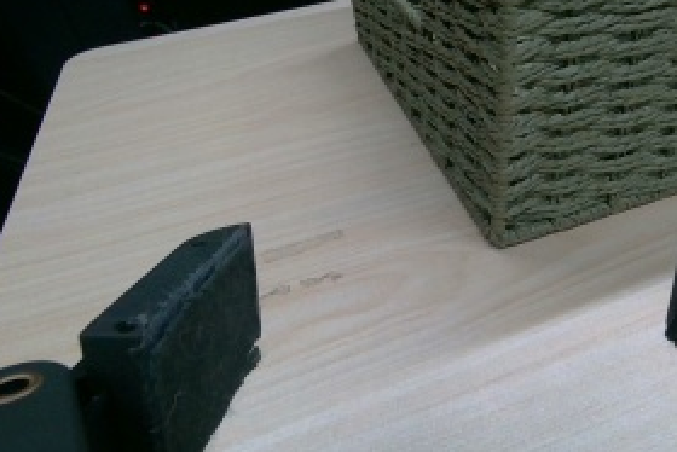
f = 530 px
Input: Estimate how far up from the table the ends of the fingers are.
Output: around 0.098 m
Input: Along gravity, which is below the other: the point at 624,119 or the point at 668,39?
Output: the point at 624,119
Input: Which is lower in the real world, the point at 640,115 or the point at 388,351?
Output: the point at 388,351
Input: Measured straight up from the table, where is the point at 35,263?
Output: around 0.000 m
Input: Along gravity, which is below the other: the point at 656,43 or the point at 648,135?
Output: the point at 648,135
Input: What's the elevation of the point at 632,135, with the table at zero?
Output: around 0.044 m
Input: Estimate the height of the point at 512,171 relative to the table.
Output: around 0.042 m
